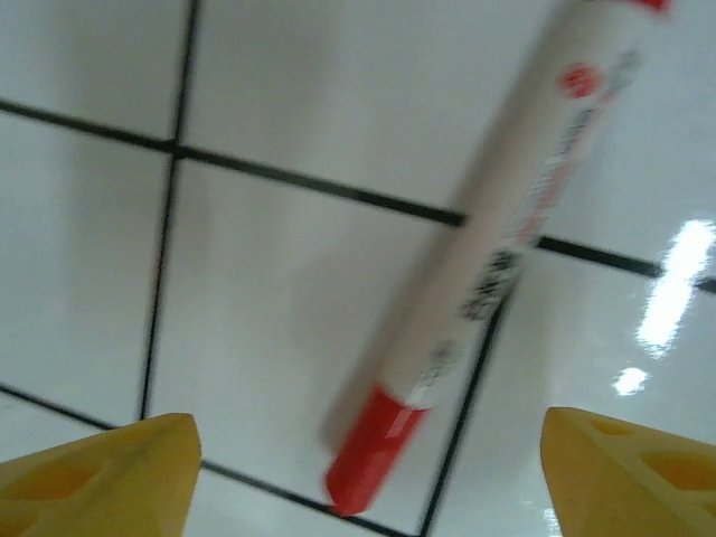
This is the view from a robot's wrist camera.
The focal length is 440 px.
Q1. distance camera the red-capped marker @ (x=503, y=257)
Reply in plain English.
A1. 10.9 centimeters or so.

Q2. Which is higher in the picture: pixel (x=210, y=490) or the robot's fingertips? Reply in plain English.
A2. In the picture, the robot's fingertips appear higher than pixel (x=210, y=490).

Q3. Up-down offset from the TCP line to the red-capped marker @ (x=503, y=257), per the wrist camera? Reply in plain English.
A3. That's 2.7 centimeters up, gripper frame.

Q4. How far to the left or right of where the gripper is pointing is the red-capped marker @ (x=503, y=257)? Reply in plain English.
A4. Estimate: 3.4 centimeters to the right.

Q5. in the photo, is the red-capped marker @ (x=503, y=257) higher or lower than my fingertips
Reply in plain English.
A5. In the photo, the red-capped marker @ (x=503, y=257) appears higher than the fingertips.

